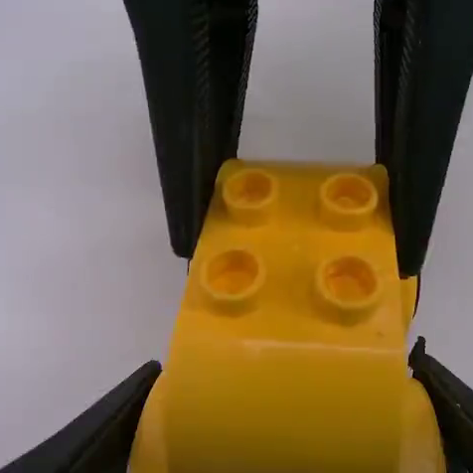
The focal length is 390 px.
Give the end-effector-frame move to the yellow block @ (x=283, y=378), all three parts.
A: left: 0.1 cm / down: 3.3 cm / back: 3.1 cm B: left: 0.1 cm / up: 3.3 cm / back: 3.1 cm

B: left: 0.1 cm / up: 3.3 cm / back: 3.1 cm

